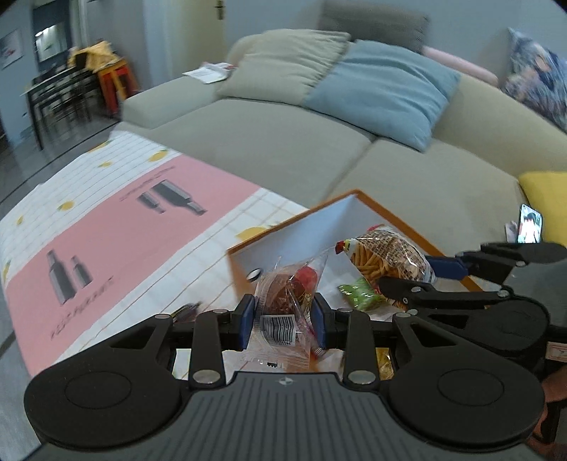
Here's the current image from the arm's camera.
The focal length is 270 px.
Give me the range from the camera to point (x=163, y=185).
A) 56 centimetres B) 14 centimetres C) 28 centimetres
A) 56 centimetres
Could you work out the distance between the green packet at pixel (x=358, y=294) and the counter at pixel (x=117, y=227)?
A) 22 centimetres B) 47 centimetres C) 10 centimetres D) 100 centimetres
B) 47 centimetres
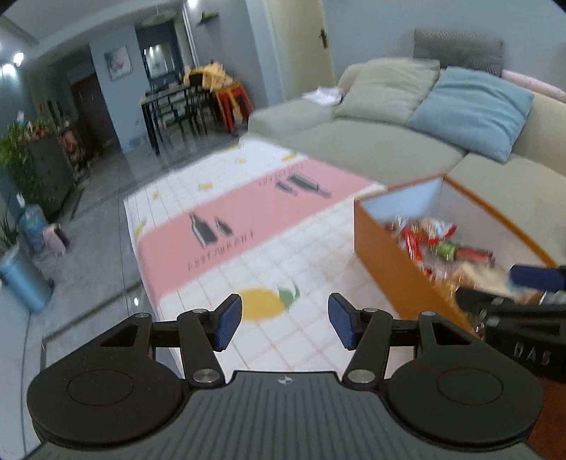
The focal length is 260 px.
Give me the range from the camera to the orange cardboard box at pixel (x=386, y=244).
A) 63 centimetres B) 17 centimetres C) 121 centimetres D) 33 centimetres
D) 33 centimetres
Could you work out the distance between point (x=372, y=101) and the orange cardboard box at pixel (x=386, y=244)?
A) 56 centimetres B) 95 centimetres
B) 95 centimetres
